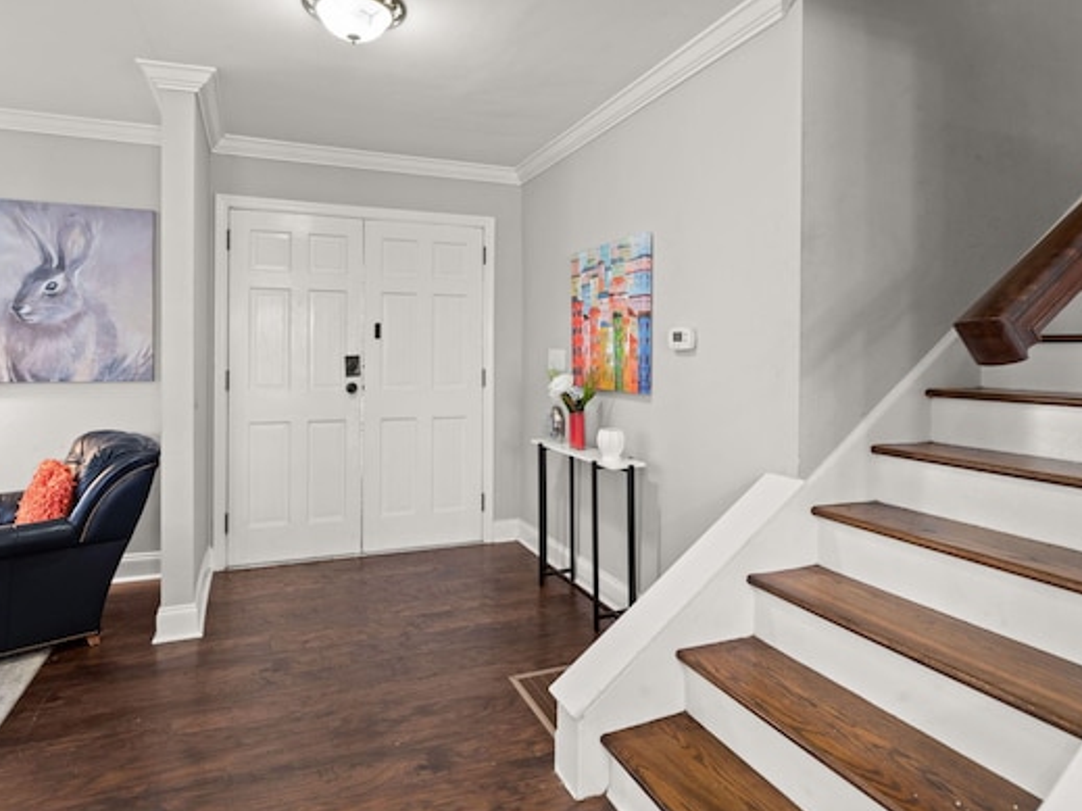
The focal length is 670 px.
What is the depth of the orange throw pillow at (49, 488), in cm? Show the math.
Edges: (45, 459), (45, 522)
Physical span ≈ 26.5 cm
Apparent span = 522 − 459 = 63 px
Depth = focal length × physical span ÷ apparent span = 670 × 26.5 ÷ 63 = 281.8 cm
